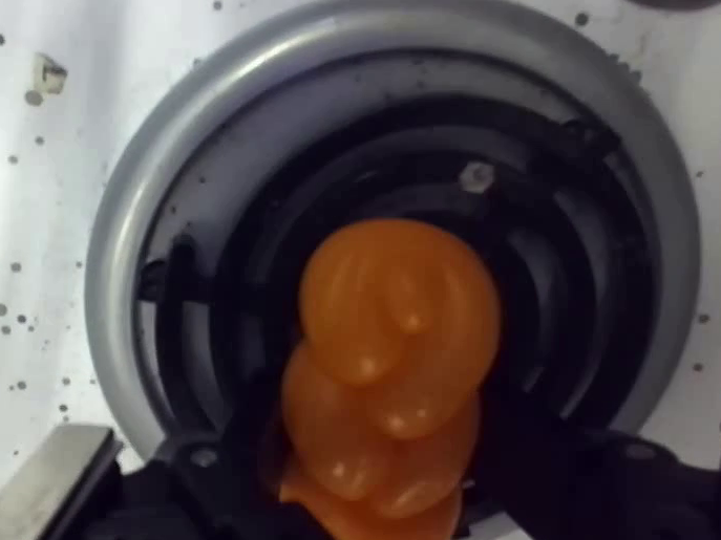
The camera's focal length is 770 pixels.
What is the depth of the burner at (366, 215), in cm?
16.4
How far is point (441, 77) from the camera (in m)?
0.15
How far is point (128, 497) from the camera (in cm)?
11.5
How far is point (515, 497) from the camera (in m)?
0.15
